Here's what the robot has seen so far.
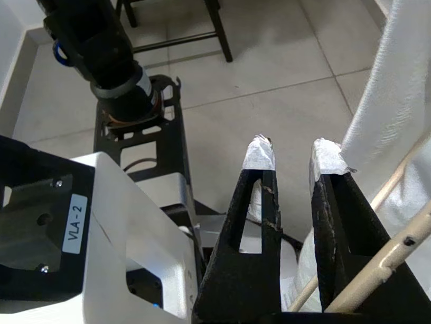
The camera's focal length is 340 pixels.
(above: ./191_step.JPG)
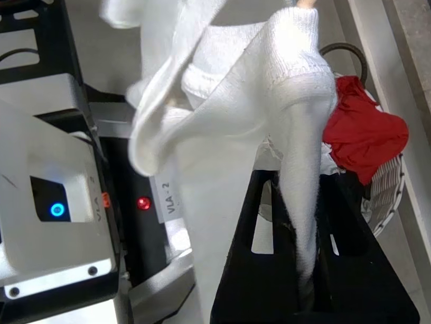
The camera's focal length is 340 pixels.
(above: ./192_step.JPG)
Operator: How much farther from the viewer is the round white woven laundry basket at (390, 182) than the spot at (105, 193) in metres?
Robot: Around 0.134 meters
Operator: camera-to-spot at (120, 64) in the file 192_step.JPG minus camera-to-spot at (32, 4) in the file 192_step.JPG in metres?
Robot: Around 0.524 meters
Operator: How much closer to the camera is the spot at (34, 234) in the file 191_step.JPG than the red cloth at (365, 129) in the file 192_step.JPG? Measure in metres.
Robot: 0.409 meters
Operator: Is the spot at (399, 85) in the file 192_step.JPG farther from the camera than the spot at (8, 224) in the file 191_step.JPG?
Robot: Yes
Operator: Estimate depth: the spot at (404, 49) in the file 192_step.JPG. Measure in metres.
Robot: Around 0.797 meters
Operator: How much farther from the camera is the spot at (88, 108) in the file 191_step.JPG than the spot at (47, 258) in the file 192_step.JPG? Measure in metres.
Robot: 1.123 meters
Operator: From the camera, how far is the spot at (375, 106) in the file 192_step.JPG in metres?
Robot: Around 0.672 meters
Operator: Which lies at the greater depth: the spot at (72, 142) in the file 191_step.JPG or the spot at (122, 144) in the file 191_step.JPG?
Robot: The spot at (72, 142) in the file 191_step.JPG
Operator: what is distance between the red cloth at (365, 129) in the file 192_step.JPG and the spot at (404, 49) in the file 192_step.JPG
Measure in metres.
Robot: Around 0.324 meters
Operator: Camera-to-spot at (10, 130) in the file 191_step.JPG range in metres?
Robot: Around 1.451 meters
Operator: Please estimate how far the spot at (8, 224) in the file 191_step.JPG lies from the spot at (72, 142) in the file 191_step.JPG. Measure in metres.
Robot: Around 1.194 meters
